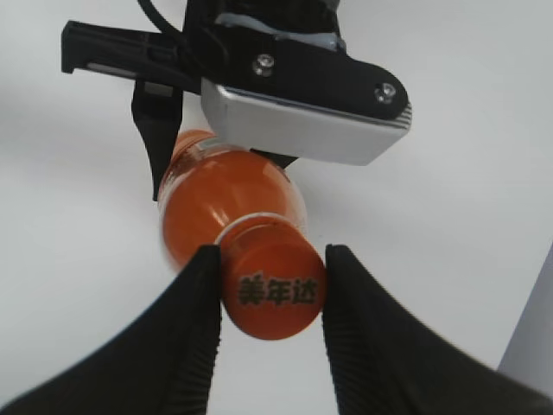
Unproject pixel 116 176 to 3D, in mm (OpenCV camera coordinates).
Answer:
(-123, -11, 322)

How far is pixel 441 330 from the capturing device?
1.434 ft

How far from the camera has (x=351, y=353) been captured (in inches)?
3.44

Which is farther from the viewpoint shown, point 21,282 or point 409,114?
point 21,282

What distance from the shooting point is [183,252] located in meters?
0.157

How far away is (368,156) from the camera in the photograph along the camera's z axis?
0.157 metres

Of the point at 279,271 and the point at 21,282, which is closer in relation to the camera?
the point at 279,271

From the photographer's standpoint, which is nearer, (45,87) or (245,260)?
(245,260)

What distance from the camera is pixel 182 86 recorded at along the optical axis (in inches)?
7.68

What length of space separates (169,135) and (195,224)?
0.071m

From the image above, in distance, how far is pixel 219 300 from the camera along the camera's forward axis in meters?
0.108

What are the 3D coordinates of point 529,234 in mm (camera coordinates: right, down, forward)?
(264, 45, 450)

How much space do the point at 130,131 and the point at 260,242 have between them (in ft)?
0.795

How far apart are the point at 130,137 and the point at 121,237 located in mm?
77

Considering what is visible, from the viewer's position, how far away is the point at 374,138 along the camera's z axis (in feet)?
0.486

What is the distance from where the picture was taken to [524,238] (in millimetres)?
449

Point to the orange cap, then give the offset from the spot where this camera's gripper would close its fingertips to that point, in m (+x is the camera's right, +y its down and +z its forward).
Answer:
(274, 290), offset (0.000, 0.000, -0.012)

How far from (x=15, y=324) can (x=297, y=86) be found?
304 millimetres
